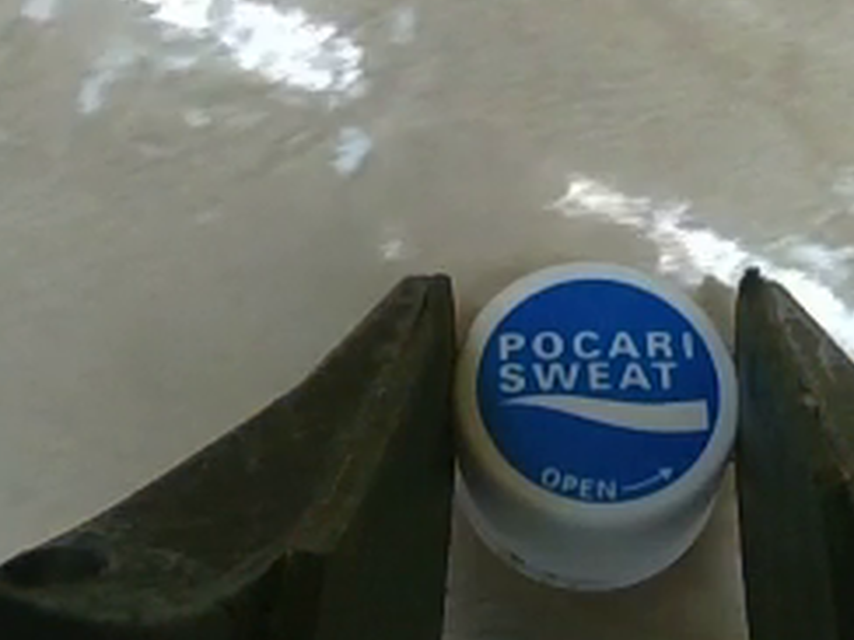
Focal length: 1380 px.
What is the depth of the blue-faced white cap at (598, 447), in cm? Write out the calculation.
Actual size ≈ 3.2 cm
Opposite edges: (598, 267), (598, 589)
Size in the image = 589 - 267 = 322 px
Depth = focal length × actual size / size in the image = 1380 × 3.2 / 322 = 13.7 cm
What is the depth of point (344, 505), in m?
0.086
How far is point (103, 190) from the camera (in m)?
0.157
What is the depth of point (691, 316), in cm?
13.9
